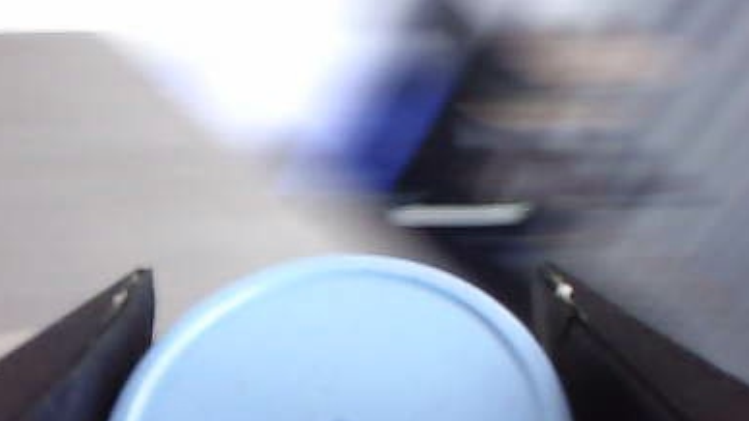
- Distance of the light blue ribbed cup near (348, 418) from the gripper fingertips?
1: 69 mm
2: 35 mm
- 2
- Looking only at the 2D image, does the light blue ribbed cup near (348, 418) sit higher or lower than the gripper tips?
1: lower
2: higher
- 1
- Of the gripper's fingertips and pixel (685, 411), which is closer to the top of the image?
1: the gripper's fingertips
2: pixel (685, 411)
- 1
